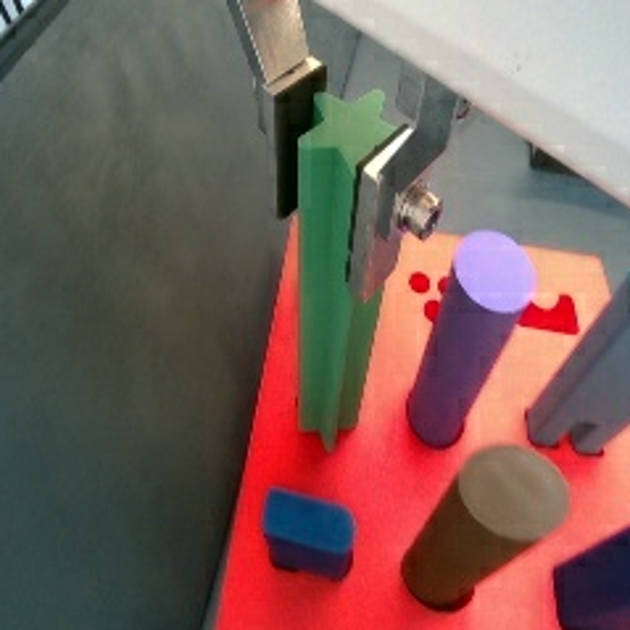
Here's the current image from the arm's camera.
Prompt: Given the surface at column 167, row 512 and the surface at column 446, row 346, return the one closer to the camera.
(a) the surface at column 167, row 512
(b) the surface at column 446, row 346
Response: b

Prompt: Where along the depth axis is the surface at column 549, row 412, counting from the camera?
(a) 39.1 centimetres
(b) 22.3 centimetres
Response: b

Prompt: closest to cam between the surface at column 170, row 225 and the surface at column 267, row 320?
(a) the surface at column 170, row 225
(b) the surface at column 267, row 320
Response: a

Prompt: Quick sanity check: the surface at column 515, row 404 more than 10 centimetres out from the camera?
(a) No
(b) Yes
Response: b

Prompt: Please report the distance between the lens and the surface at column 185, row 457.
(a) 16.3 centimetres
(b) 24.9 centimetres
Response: b

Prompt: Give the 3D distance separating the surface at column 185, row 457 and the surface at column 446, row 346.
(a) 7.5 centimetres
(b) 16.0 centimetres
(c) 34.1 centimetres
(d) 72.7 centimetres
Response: b

